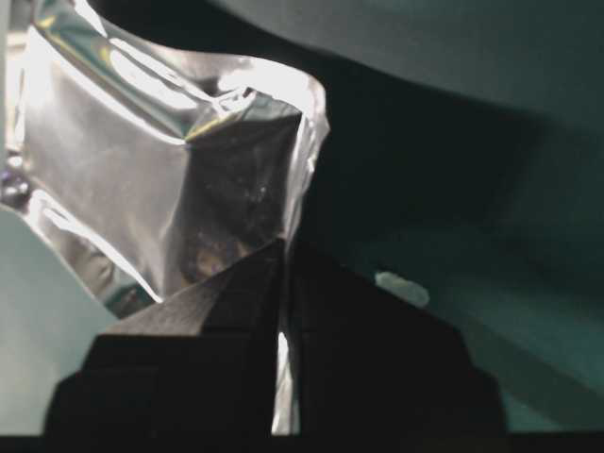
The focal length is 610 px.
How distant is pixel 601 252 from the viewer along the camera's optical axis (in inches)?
4.38

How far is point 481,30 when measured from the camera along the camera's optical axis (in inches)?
4.58

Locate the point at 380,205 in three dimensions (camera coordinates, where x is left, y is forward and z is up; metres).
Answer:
(-0.019, 0.141, 0.007)

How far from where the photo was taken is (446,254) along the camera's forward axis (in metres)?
0.132

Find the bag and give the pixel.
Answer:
(170, 160)

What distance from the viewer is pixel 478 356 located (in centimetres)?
13.3

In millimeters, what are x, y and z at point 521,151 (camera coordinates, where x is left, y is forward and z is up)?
(-42, 116, 16)

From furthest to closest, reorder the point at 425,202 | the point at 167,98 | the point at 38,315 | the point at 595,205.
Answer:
the point at 38,315 > the point at 167,98 > the point at 425,202 > the point at 595,205

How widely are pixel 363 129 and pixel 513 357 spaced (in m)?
0.059

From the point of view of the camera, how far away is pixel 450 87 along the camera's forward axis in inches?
4.85

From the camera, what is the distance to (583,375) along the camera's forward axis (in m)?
0.118

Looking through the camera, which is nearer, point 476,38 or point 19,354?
point 476,38

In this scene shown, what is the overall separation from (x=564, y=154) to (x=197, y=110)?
10.3cm

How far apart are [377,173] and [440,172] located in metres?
0.016

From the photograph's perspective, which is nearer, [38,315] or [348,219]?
[348,219]

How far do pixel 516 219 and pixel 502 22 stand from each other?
0.122 ft

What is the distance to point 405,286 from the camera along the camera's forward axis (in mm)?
147

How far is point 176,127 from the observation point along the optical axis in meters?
0.179
